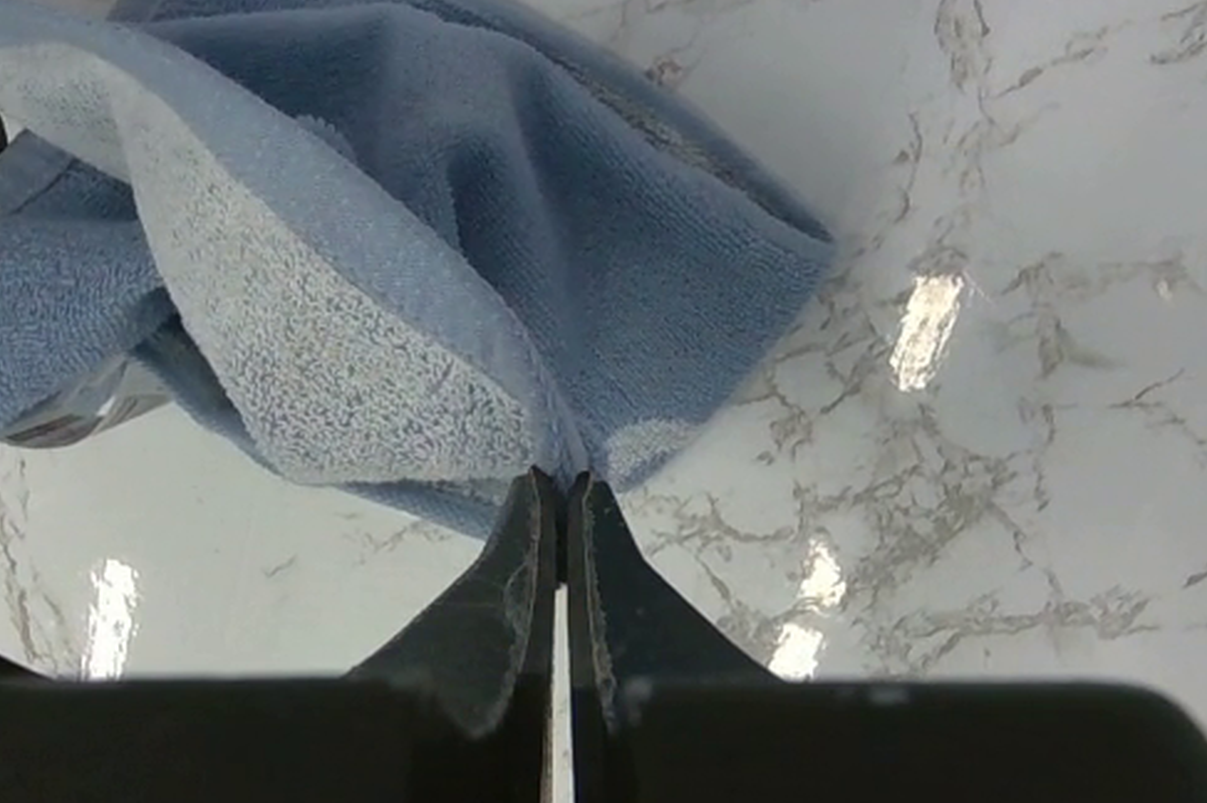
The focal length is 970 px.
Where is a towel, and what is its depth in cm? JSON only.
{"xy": [402, 231], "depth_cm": 16.0}
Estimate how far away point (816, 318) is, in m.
0.239
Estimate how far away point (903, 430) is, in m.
0.240
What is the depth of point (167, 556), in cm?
30.9
